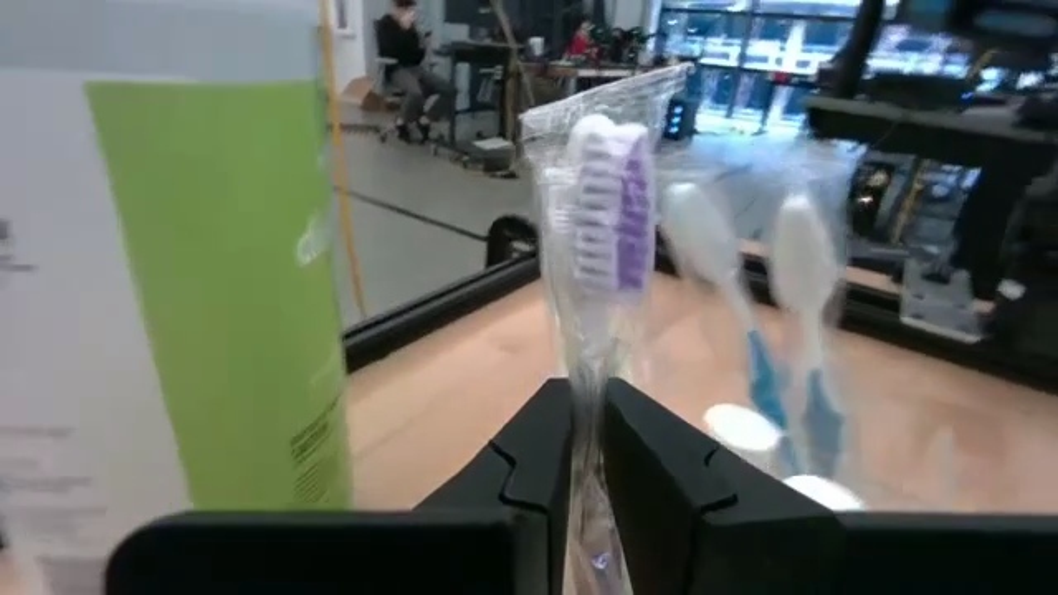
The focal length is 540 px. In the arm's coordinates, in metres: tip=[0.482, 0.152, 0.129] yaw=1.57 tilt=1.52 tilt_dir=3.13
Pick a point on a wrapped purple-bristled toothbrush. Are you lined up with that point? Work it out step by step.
Wrapped purple-bristled toothbrush: pixel (607, 184)
Going straight down, the gripper lands at: (582, 396)
Error right in the image: about 0.001 m
Error up in the image: about 0.009 m
Image right, in the arm's axes = (cos(yaw), sin(yaw)) = (cos(1.57), sin(1.57)) = (0.001, 1.000)
Image up, in the arm's axes = (-sin(yaw), cos(yaw)) = (-1.000, 0.001)
Move = error right * image right + error up * image up = 0.001 * (0.001, 1.000) + 0.009 * (-1.000, 0.001) = (-0.009, 0.001) m
Target = tip + move = (0.482, 0.152) + (-0.009, 0.001) = (0.473, 0.153) m
Length of the move = sqrt((-0.009)^2 + 0.001^2) = 0.009 m
Lined up (within 0.02 m)? 0.009 < 0.02, so yes
